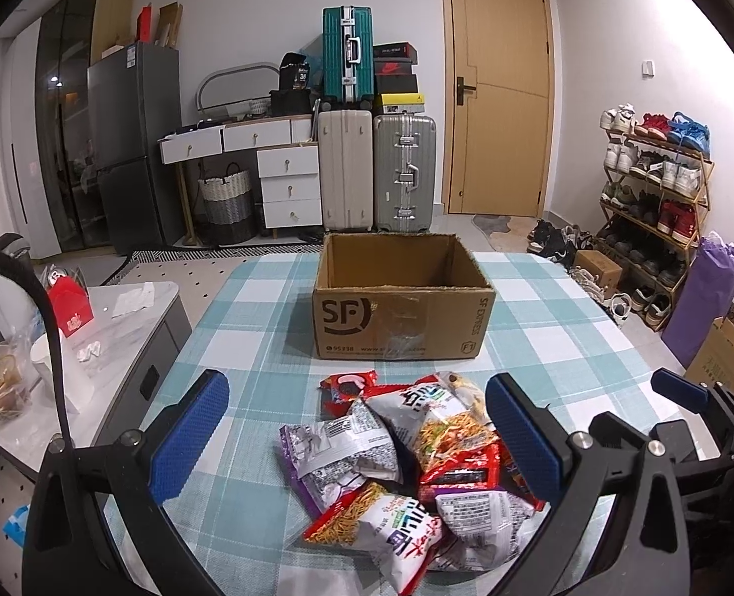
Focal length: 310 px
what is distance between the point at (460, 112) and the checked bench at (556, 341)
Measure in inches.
84.4 inches.
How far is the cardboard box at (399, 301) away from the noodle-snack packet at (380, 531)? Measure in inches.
9.2 inches.
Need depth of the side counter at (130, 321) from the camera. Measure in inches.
23.3 inches.
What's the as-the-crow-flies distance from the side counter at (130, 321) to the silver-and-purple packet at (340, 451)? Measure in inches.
26.5 inches.
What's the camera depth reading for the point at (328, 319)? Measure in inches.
13.9 inches.
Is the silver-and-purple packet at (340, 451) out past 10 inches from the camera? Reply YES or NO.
NO.
